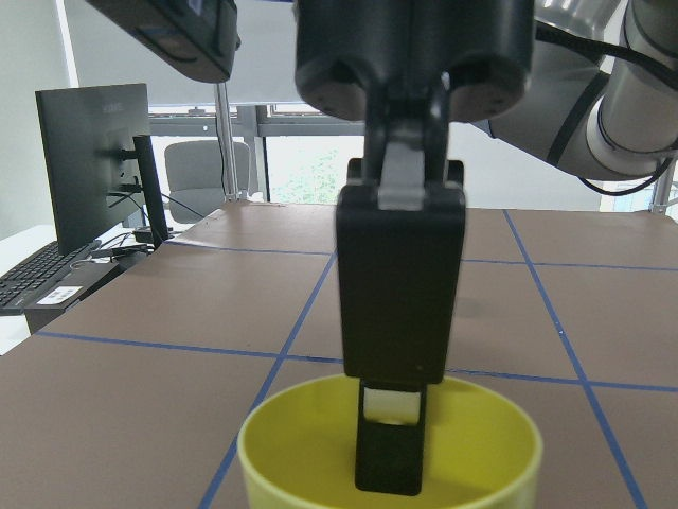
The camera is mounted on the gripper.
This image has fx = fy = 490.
Along the viewing direction, how far away is the spot at 118,178?
Answer:
approx. 116.6 cm
Which of the two, the spot at 118,270 or the spot at 448,420, is further from the camera?
Answer:
the spot at 118,270
Tell me which of the spot at 30,273 and the spot at 478,489 sits nearer to the lens.
Answer:
the spot at 478,489
does the spot at 325,404 sit further than 30 cm away from the lens
Yes or no?
Answer:
no
i need the depth for the spot at 652,320
Answer:
approx. 77.3 cm
Between the spot at 652,320 and the spot at 325,404, how far is it?
Answer:
approx. 75.4 cm
